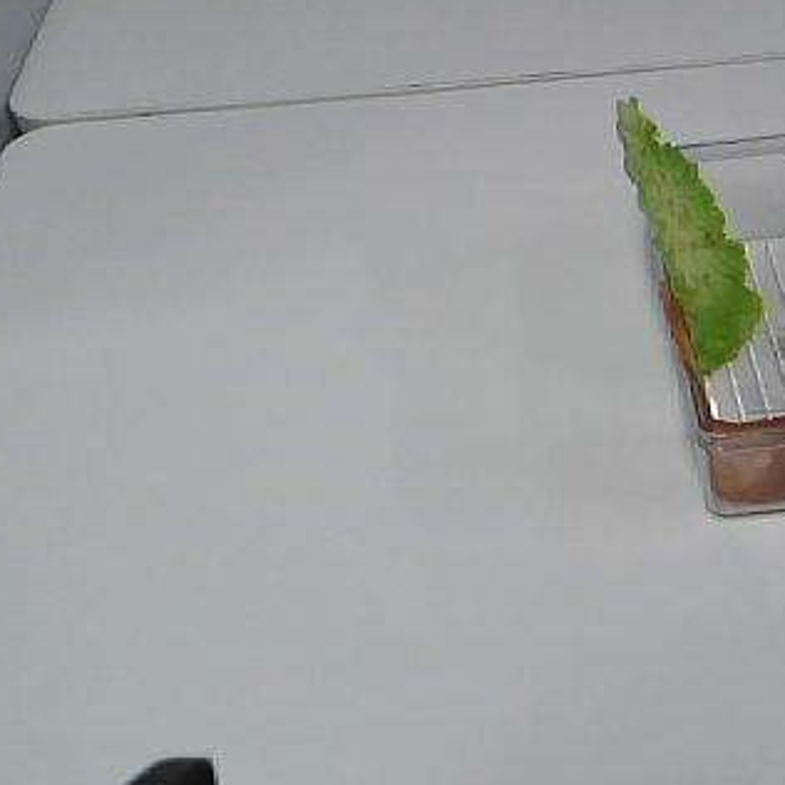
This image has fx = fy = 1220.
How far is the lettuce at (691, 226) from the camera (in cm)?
49.1
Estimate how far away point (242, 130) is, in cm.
67.8
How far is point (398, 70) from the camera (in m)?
0.712
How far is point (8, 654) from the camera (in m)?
0.448
